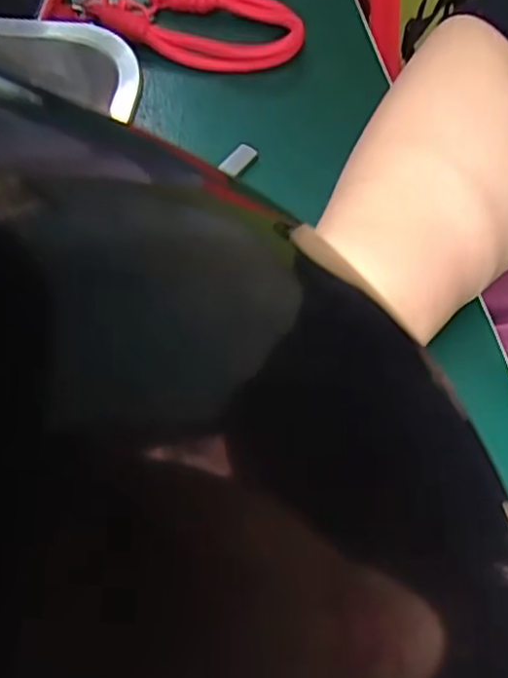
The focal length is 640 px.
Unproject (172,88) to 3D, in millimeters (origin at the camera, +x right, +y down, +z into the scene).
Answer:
(-42, -129, 367)

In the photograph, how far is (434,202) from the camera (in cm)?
22.8

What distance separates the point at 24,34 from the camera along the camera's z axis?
1.090 ft

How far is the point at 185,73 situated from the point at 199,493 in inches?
8.96

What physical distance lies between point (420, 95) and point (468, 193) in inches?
1.88

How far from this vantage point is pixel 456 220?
0.754ft

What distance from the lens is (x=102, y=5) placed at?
39.0cm

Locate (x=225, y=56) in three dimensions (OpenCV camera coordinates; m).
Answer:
(-0.014, -0.143, 0.361)

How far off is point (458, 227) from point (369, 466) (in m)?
0.102

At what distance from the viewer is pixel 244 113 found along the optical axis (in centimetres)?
35.7

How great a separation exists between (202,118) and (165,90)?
27 mm

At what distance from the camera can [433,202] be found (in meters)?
0.228

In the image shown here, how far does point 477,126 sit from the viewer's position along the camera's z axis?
0.242m

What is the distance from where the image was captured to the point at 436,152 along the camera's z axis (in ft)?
0.781

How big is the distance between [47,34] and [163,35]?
2.72 inches

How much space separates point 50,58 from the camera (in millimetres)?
334

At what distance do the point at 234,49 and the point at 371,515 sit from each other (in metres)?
0.247

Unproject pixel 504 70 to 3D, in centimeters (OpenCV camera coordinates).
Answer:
(9.5, -9.8, 25.5)
